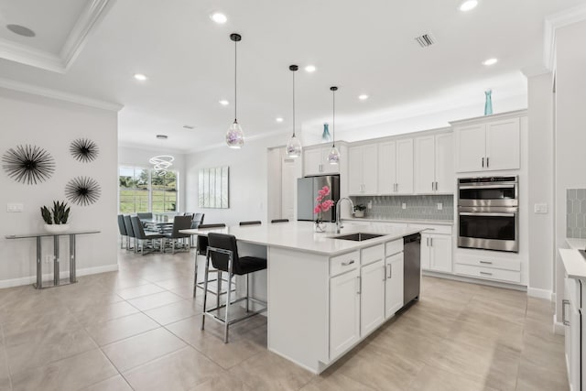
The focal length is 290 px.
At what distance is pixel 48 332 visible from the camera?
2.62m

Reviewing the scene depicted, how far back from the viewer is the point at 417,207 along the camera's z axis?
16.9 ft

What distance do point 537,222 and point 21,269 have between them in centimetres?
685

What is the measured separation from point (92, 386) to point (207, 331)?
37.3 inches

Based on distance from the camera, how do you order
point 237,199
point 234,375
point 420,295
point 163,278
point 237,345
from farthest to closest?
point 237,199, point 163,278, point 420,295, point 237,345, point 234,375

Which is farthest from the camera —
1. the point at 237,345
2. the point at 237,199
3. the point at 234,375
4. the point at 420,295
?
the point at 237,199

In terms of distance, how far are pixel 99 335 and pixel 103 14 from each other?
2.81m

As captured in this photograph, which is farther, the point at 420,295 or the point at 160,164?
the point at 160,164

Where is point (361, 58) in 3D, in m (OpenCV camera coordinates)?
(0.78, -1.57, 3.33)

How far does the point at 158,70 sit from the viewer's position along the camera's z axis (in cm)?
358

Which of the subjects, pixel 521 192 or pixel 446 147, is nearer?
pixel 521 192

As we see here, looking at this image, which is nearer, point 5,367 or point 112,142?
point 5,367

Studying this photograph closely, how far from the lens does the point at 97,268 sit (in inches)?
186

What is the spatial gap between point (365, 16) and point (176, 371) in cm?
321

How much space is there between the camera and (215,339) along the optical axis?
2.50 meters

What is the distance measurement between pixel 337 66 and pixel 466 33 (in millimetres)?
1346

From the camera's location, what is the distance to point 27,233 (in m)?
4.14

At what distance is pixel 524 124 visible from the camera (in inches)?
148

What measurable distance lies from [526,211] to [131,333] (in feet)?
15.5

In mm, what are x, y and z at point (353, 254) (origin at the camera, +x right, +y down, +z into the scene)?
(469, 451, 2240)

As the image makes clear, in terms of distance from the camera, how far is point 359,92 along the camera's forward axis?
172 inches

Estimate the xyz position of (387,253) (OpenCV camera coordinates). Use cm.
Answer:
(89, 54, 273)

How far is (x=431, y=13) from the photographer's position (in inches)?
99.7
